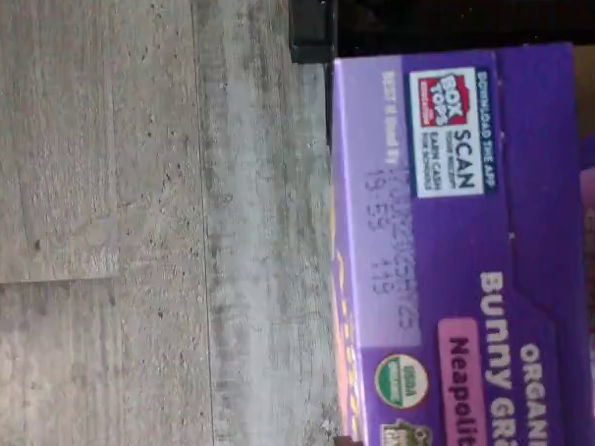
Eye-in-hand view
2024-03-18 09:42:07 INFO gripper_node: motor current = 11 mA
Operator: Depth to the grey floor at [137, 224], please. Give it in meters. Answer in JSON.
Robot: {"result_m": 0.394}
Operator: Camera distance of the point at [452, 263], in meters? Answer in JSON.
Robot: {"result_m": 0.113}
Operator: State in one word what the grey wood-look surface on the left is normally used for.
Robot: Walking
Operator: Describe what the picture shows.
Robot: A purple box of organic bunny snacks with printed labels is seen close up above a grey wood-look floor.
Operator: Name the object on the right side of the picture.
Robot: A purple snack box
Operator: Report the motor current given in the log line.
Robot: The motor current is 11 mA.
